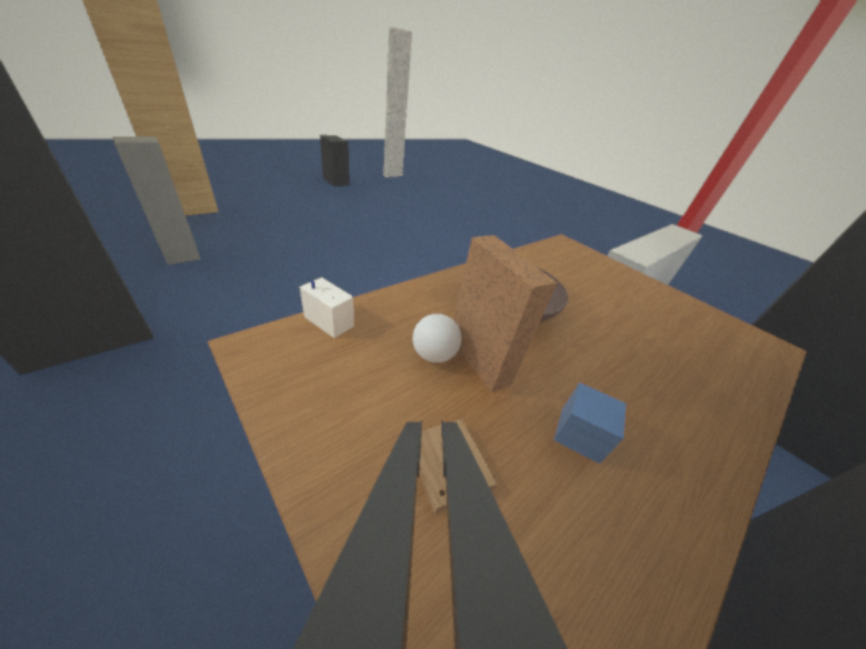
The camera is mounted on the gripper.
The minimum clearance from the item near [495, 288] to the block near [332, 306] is 5.8 inches.
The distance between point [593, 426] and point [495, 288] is 7.2 inches.
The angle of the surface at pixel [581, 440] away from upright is 0 degrees.
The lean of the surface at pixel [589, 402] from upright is 90 degrees.
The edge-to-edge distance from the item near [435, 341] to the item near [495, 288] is 0.3 inches.
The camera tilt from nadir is 51 degrees.
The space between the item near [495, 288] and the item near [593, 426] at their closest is 2.8 inches.
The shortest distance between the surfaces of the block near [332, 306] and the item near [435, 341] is 3.8 inches.
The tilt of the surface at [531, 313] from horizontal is 90 degrees.
